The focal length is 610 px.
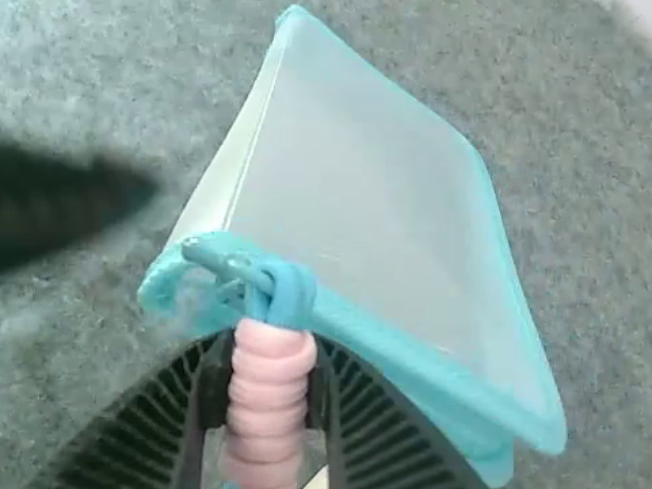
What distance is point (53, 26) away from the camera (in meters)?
0.31

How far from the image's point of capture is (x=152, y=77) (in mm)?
313

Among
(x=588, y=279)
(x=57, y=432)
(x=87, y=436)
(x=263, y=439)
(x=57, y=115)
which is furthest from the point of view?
(x=588, y=279)

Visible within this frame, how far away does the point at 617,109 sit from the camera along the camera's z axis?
15.07 inches

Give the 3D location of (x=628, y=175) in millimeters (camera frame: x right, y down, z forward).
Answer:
(175, -40, 368)

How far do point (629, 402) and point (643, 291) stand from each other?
0.06m

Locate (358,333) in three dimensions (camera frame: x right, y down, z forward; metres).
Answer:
(0.009, 0.025, 0.172)

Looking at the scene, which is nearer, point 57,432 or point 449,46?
point 57,432

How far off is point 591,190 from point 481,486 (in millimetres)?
306

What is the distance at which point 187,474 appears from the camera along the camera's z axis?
3.75 inches

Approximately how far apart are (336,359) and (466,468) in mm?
38

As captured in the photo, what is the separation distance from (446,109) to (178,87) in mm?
148

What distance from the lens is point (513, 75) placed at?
0.37 metres

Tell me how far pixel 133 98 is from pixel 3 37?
0.07 metres

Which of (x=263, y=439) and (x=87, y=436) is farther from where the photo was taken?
(x=263, y=439)

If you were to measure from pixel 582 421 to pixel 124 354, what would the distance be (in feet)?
0.73

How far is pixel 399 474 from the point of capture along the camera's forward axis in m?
0.09

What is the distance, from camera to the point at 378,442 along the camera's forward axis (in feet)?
0.32

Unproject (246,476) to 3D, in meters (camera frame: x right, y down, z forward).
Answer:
(-0.015, 0.045, 0.118)

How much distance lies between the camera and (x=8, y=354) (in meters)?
0.25

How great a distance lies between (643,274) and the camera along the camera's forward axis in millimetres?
349

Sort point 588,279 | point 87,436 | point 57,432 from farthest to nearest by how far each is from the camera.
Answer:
point 588,279
point 57,432
point 87,436

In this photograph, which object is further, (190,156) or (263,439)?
(190,156)
